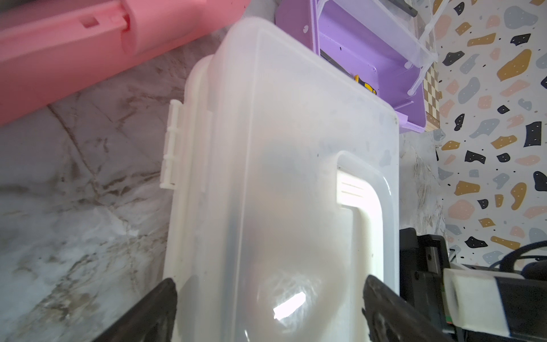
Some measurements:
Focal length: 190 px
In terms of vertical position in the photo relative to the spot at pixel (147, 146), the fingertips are further down.
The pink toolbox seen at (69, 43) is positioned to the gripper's left.
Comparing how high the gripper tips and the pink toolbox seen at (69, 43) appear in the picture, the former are lower.
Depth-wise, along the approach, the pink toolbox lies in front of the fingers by 0.05 m.
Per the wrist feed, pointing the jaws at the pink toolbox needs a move up.
